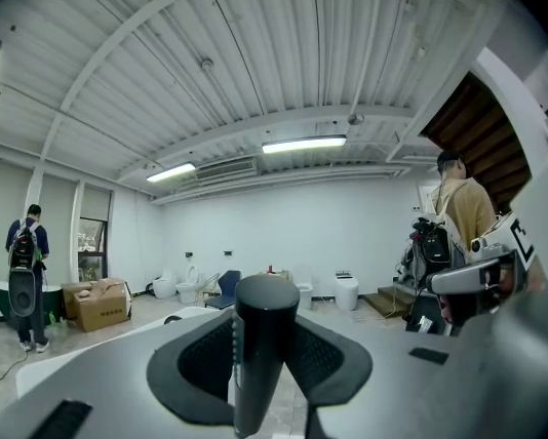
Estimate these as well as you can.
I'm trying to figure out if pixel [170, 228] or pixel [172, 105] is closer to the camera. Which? pixel [172, 105]
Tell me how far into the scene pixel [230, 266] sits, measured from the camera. 3.24 m
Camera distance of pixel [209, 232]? 3.44 m
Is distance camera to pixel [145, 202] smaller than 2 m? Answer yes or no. no
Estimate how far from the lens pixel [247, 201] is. 3.43 m
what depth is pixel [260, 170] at 3.28 m
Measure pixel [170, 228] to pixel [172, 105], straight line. 3.17 m
